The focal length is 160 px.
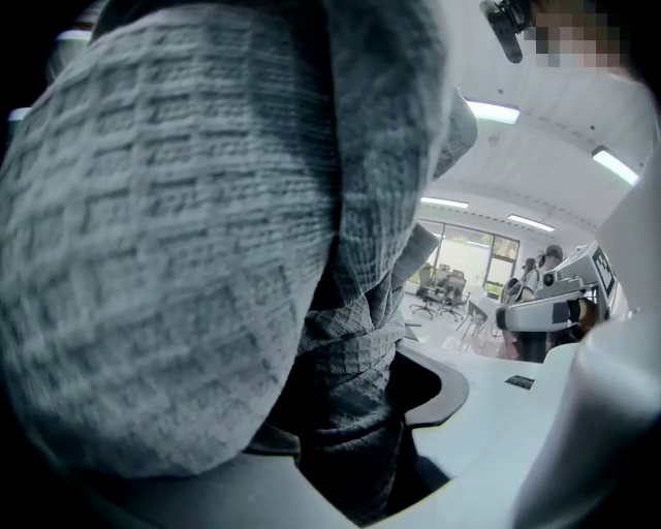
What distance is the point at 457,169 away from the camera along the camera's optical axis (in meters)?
2.200

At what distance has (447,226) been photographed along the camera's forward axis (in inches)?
173.90

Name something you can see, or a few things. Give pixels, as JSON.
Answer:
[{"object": "waffle-weave cloth", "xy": [206, 228]}]

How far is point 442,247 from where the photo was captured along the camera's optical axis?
452.4cm

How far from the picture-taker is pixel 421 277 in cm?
319.7

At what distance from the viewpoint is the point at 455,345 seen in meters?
1.988

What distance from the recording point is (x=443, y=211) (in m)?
4.294

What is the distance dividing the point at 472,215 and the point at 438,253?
1677 mm

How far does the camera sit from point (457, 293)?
303.0 cm

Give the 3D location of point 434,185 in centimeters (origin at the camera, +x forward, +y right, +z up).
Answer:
(282.0, 219.7, 169.7)

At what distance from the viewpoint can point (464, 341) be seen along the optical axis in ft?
6.873

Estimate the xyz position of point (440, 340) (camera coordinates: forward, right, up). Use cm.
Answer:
(212.3, 177.8, -126.9)
